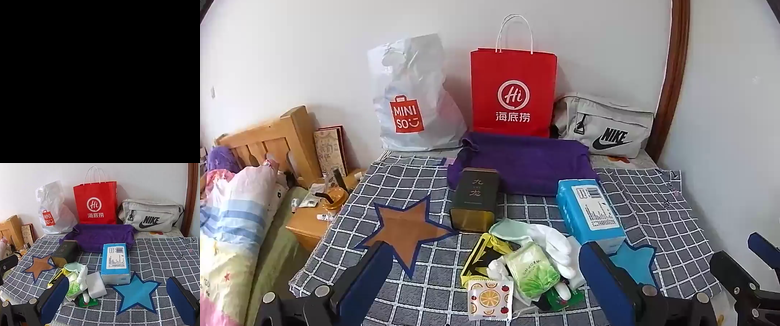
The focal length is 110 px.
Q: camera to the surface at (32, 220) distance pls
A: 35.7 inches
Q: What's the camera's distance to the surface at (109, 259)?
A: 15.2 inches
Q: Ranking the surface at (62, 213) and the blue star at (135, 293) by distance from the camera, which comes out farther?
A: the surface at (62, 213)
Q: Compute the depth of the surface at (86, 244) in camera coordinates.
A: 20.2 inches
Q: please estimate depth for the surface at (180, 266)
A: 14.3 inches
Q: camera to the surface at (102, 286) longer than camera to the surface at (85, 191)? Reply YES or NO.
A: NO
